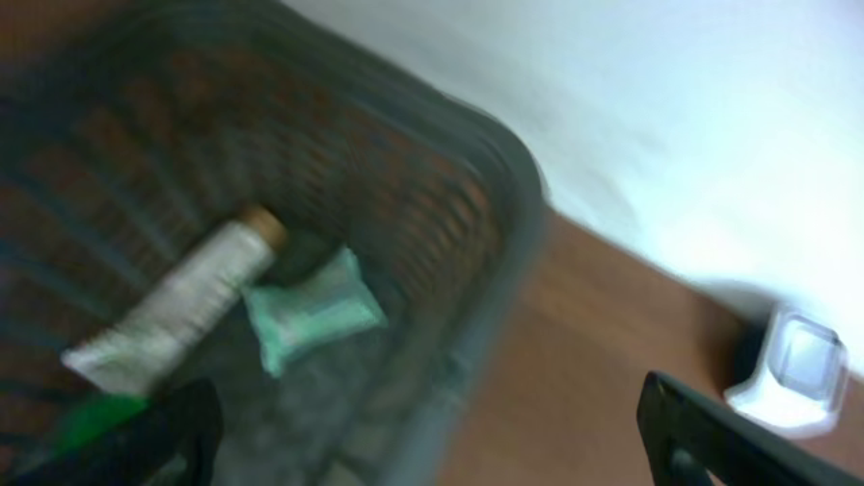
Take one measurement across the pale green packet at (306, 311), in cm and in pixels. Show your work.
True span ≈ 11.8 cm
Opposite edges: (258, 335), (363, 284)
Span in pixels = √((363 − 258)² + (335 − 284)²) = 117 px
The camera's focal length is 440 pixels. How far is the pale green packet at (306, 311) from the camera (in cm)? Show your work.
Depth = focal length × true span / span in pixels = 440 × 11.8 / 117 = 44.4 cm
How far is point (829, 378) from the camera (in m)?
0.51
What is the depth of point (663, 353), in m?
0.56
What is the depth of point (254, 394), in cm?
41.4
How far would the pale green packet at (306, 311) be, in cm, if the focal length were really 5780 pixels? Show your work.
Depth = focal length × true span / span in pixels = 5780 × 11.8 / 117 = 582.9 cm
